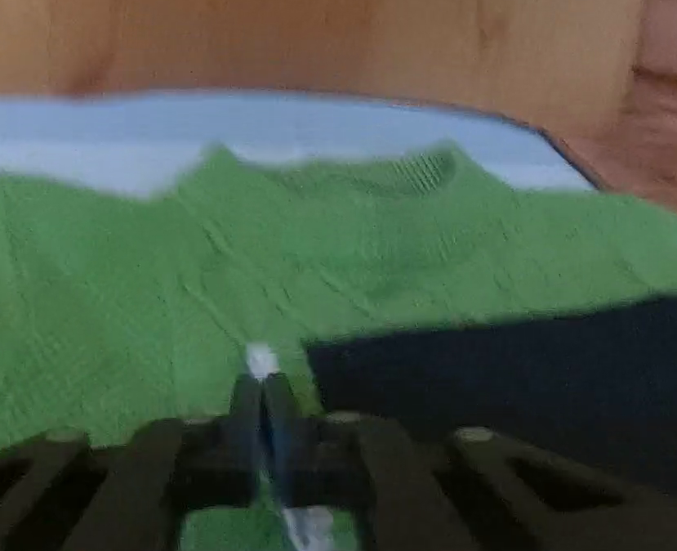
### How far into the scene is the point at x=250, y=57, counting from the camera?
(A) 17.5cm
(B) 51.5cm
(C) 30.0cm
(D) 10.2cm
C

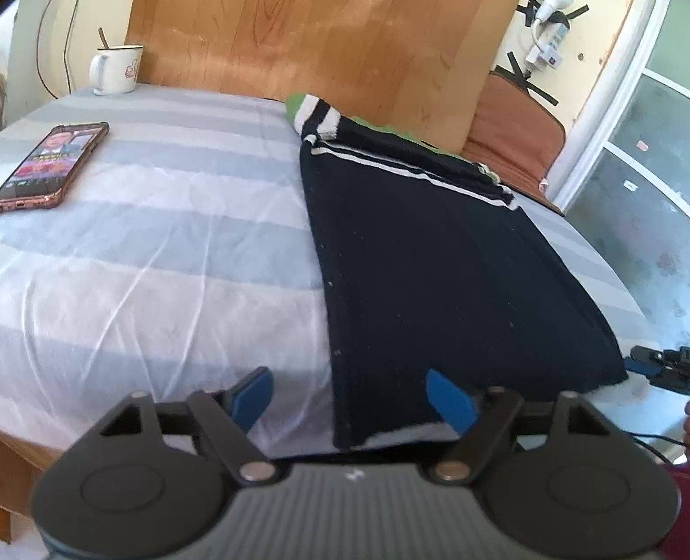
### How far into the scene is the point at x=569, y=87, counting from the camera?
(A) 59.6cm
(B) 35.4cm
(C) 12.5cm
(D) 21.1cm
A

